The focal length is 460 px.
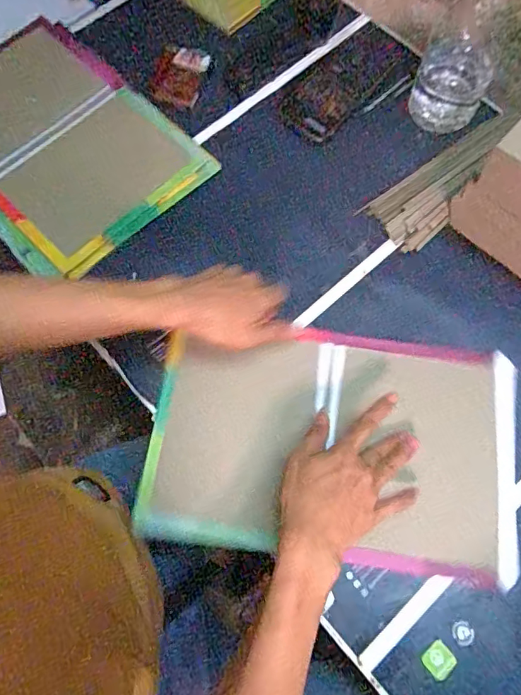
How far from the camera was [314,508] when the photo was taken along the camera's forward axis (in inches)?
15.61

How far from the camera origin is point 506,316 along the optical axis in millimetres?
525

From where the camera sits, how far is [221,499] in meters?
0.482

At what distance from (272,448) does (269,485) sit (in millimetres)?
38

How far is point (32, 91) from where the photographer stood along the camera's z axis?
0.670 metres

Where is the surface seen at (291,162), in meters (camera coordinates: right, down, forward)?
(0.041, -0.244, 0.609)

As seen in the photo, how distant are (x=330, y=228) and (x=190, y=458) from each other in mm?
329

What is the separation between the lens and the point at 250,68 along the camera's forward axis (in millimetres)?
664

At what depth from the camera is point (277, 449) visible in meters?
0.495

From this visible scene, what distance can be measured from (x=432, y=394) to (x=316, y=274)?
0.637 ft

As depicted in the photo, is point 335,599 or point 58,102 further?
point 58,102

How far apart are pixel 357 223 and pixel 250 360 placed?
229 mm

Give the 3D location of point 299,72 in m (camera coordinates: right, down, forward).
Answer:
(0.057, -0.396, 0.666)

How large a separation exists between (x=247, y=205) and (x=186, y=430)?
0.295 meters

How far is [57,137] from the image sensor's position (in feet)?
2.049

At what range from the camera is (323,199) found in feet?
1.957

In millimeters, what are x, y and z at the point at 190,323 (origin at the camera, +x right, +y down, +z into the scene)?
(-64, -22, 424)

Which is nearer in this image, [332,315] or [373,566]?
[373,566]

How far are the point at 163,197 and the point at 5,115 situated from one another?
32.5cm

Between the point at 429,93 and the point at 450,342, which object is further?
the point at 429,93

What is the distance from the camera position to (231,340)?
0.451 meters

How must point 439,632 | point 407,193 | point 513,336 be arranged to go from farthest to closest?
point 407,193 > point 513,336 > point 439,632

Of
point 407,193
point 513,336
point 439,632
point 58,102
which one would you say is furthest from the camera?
point 58,102
